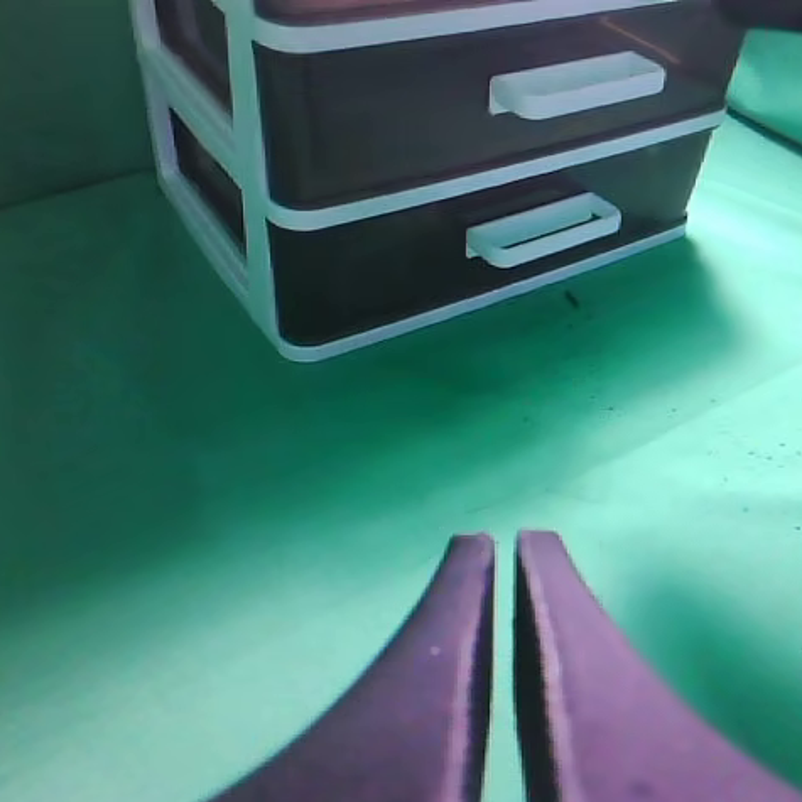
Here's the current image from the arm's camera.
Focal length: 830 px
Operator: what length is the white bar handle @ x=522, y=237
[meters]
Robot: 0.103 meters
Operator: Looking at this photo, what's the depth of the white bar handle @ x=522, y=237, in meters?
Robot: 0.504 meters
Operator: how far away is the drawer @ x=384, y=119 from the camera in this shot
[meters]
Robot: 0.410 meters
